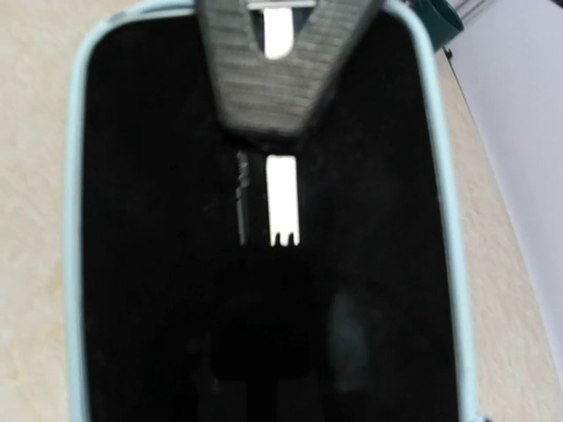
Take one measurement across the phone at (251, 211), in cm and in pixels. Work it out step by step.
Physical size ≈ 7.0 cm
Opposite edges: (65, 211), (447, 211)
Size in the image = 447 - 65 = 382 px
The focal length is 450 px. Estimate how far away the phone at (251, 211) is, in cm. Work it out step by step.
Distance = focal length · physical size / size in the image = 450 · 7.0 / 382 = 8.2 cm
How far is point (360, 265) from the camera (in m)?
0.078
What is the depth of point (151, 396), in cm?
7.4
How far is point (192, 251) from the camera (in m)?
0.078
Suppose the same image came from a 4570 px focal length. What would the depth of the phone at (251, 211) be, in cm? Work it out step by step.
Distance = focal length · physical size / size in the image = 4570 · 7.0 / 382 = 83.7 cm
